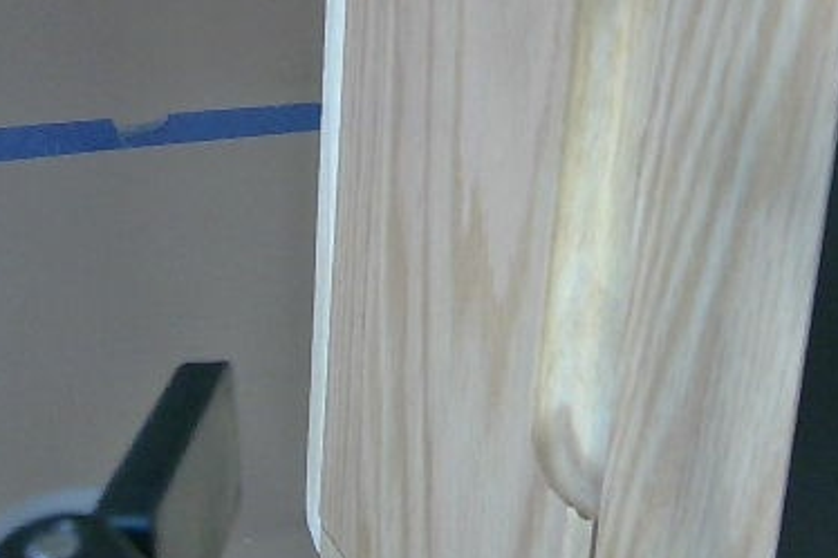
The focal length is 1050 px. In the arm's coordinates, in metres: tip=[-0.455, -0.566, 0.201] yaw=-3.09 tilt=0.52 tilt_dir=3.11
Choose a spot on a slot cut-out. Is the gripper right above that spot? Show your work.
Slot cut-out: pixel (590, 225)
Going straight down, the gripper lands at: (202, 121)
Gap right in the picture ≈ 0.044 m
Gap up in the picture ≈ 0.003 m
Picture right, in the arm's axes = (cos(yaw), sin(yaw)) = (cos(-3.09), sin(-3.09)) = (-0.999, -0.052)
Picture up, in the arm's axes = (-sin(yaw), cos(yaw)) = (0.052, -0.999)
Move = gap right × picture right + gap up × picture up = 0.044 × (-0.999, -0.052) + 0.003 × (0.052, -0.999) = (-0.044, -0.005) m
Goal = tip + move = (-0.455, -0.566) + (-0.044, -0.005) = (-0.499, -0.571) m
Length of the move = √((-0.044)² + (-0.005)²) = 0.044 m
Lined up (within 0.02 m)? 0.044 ≥ 0.02, so no
